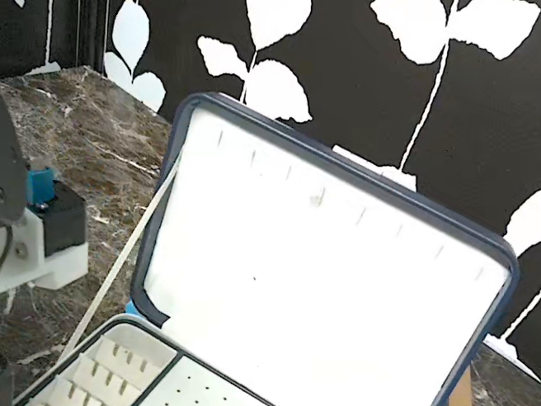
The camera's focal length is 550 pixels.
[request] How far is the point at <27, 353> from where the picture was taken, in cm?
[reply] Approximately 44.3 cm.
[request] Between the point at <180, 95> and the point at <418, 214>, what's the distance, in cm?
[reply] Approximately 56.0 cm.
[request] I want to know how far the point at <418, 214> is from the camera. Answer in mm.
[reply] Approximately 354 mm.
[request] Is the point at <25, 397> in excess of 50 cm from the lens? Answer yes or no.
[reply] No.
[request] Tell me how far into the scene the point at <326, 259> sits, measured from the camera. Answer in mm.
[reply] Approximately 372 mm.
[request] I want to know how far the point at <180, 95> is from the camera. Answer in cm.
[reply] Approximately 84.4 cm.
